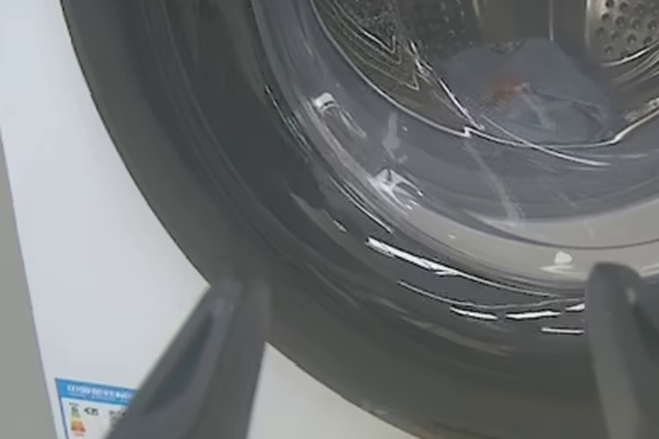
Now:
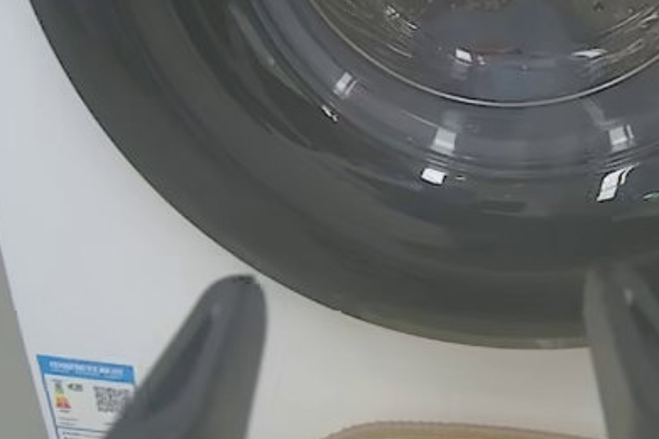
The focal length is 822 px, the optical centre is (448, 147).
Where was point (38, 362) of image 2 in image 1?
[55, 385]
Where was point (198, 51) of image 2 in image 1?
[226, 82]
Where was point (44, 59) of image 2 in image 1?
[76, 87]
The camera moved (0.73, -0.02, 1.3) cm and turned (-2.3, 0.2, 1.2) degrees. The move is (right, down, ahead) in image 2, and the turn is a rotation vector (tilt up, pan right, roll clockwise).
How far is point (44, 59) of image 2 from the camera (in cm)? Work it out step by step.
Match in image 1: (76, 87)
Lens distortion: small
Without the rotation = (76, 87) rotated by (2.3, -0.2, -1.2) degrees = (70, 61)
Parallax in x = 70 − 44 = 26 px
Pixels from centre = 70 − 448 = -378 px
Depth = (focal length × move right − pixels from centre × move ahead) ÷ parallax = (822 × 0.73 − (-378) × 1.3) ÷ 26 = (600.06 − (-491.4)) ÷ 26 = 1091.46 ÷ 26 = 42.0 cm
